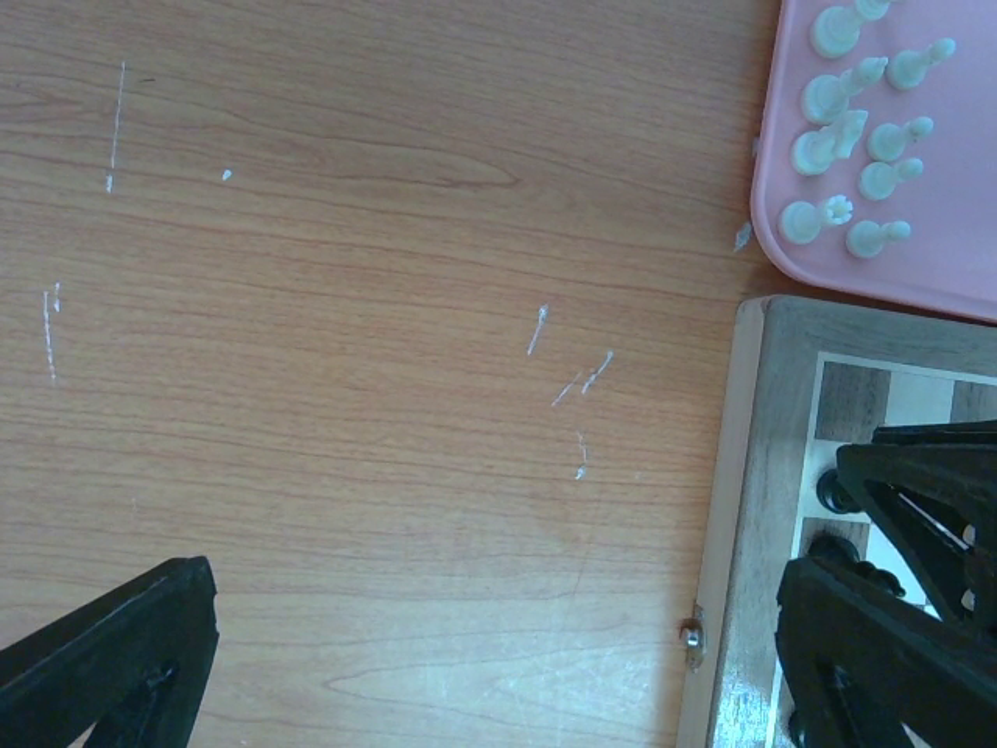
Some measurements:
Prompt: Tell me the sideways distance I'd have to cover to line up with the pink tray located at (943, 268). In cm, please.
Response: right 19.7

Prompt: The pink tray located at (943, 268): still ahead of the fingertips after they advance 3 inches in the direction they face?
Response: yep

